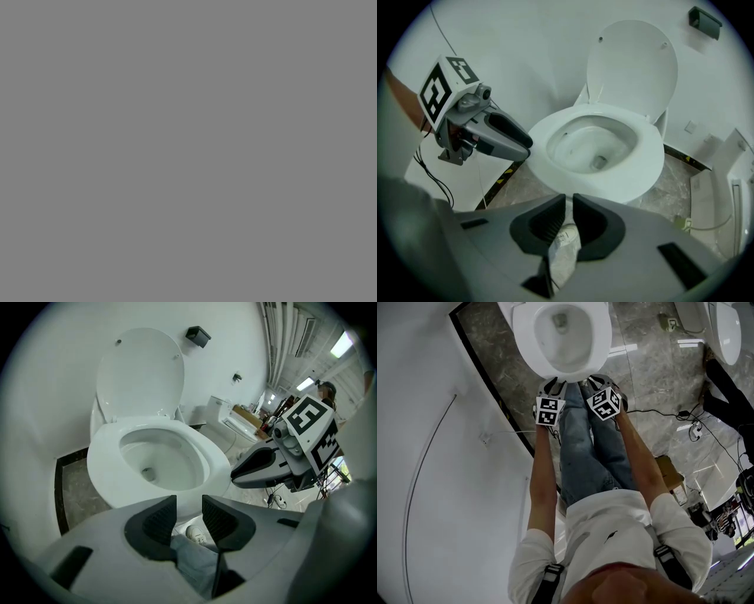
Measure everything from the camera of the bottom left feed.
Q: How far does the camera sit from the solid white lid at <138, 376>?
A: 10.3 in
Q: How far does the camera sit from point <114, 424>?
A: 9.3 in
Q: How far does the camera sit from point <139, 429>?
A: 12.2 in
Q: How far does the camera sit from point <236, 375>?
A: 43.7 in
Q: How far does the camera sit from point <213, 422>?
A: 41.0 in
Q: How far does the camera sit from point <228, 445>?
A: 41.5 in
